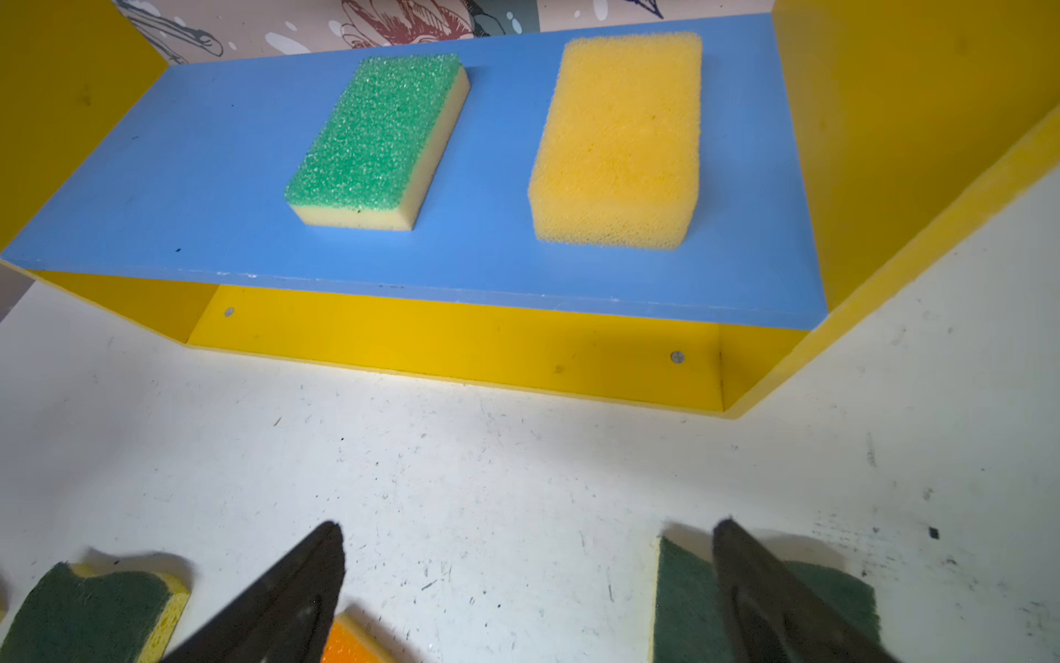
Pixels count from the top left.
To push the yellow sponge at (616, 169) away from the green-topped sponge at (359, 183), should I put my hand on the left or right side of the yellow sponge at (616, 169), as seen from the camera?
left

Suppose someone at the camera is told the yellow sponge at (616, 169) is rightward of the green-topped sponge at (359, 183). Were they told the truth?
yes

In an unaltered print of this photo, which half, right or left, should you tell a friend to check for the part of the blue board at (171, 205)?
left

